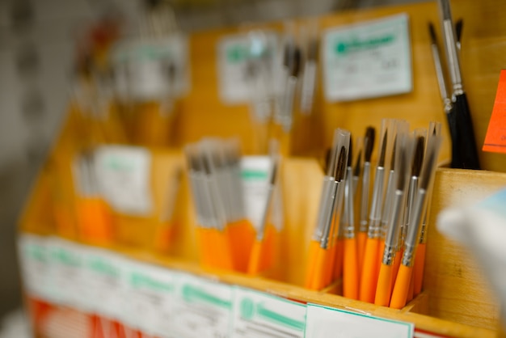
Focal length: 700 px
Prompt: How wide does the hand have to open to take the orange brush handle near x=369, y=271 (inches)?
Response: about 0.4 inches

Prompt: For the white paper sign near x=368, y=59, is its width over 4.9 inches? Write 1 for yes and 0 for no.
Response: 0

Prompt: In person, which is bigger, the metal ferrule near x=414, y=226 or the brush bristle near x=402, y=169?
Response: the metal ferrule

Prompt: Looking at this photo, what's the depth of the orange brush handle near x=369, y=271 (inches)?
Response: about 17.6 inches

